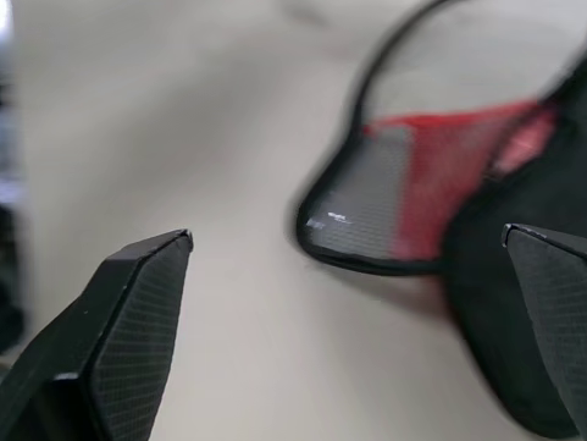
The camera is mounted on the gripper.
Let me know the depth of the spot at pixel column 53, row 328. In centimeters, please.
Somewhere near 6.6 cm.
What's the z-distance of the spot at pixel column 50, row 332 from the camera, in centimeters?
Roughly 6.5 cm from the viewpoint.
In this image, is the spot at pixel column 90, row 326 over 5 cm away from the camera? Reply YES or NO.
YES
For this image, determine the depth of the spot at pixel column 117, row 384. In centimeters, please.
About 6.6 cm from the camera.
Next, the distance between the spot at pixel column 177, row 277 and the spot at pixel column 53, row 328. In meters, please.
I'd say 0.032 m.
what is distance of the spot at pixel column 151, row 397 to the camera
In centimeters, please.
The camera is 7.9 cm from the spot at pixel column 151, row 397.
